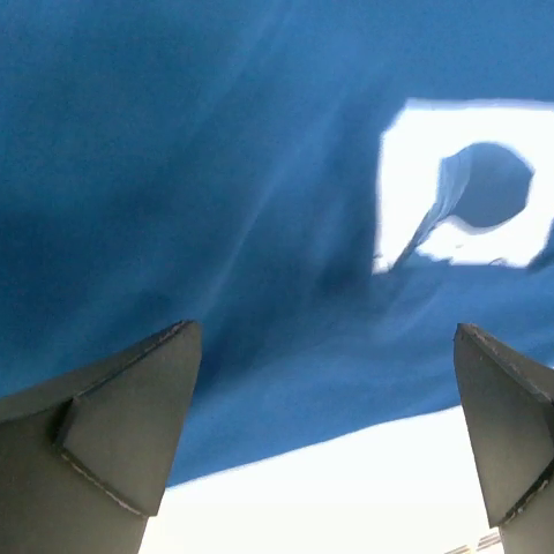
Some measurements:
Question: In 3D, how far are the fingertips from the navy t-shirt at (x=246, y=162)? No need to be exact.
Answer: Roughly 8 centimetres.

